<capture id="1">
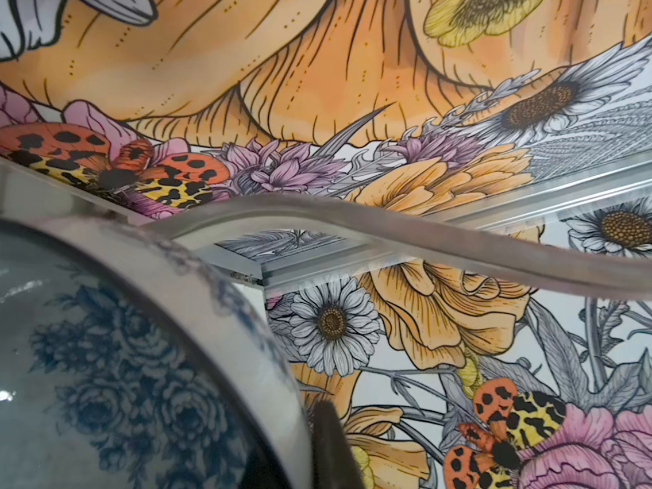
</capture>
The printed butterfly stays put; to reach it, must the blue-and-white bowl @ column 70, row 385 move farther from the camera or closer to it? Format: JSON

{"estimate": "farther"}

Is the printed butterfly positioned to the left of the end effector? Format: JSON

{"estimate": true}

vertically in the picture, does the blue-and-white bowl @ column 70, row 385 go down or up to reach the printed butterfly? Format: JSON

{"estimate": "up"}

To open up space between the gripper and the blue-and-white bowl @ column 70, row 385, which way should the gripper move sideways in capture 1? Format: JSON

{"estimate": "right"}

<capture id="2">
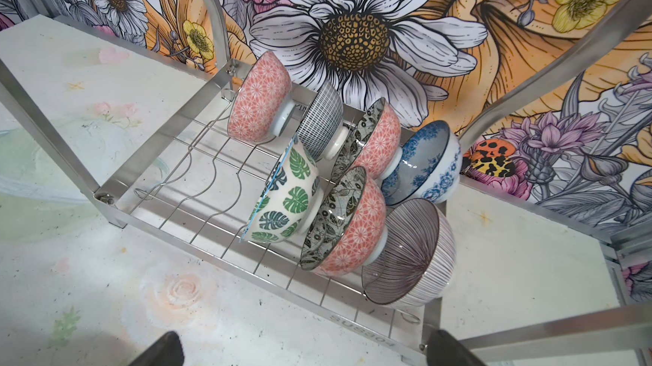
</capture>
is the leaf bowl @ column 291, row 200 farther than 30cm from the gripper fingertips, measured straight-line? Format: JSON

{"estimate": false}

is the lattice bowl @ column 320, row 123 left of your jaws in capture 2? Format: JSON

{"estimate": false}

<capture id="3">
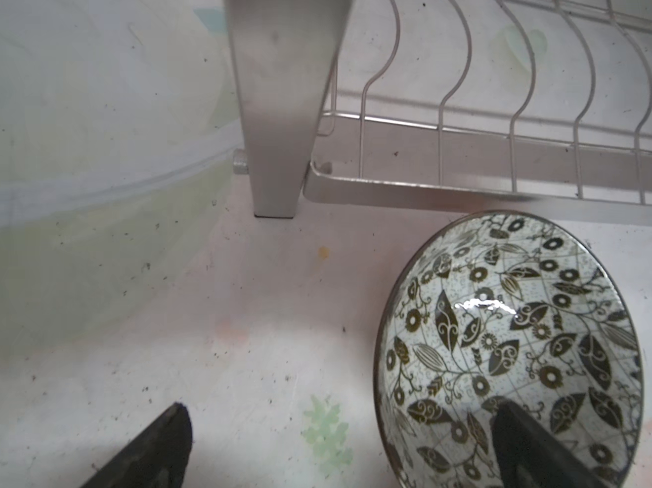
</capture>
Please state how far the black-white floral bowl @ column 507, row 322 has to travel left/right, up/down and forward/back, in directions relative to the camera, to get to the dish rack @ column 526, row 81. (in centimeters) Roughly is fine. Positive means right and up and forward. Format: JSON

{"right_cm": 4, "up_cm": 14, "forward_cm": 4}

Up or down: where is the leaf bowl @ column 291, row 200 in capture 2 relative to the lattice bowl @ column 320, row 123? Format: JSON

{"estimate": "down"}

